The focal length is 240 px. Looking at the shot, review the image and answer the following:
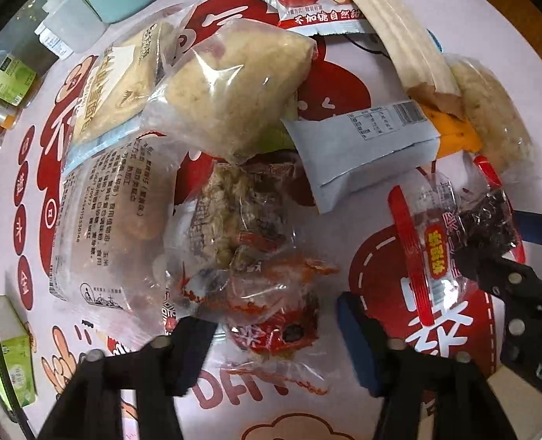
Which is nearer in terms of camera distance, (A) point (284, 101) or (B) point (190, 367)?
(B) point (190, 367)

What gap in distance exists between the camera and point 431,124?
4.20 inches

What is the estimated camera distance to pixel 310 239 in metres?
0.13

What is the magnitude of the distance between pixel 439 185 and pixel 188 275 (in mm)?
150

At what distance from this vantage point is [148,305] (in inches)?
3.65

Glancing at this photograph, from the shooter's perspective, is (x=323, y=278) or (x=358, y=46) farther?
(x=358, y=46)

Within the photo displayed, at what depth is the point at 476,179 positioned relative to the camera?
0.12 meters

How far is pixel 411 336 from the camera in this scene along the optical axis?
11.1 centimetres

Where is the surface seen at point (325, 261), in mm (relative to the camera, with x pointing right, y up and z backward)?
(29, -22, -125)

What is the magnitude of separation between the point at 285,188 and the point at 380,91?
9.9cm

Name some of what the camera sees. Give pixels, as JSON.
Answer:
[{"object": "apple-picture sachet", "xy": [309, 6]}, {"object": "large clear bag", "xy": [114, 221]}, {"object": "crumpled red-and-clear packet", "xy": [277, 334]}]

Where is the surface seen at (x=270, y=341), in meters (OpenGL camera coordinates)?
(0.000, -0.051, -0.091)

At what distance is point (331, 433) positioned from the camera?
106 millimetres

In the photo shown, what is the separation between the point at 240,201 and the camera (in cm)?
10.8

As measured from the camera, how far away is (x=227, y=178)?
0.358 ft

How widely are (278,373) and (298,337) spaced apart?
4.9cm

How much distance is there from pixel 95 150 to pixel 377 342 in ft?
0.71

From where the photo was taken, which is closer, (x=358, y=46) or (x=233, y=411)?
(x=233, y=411)
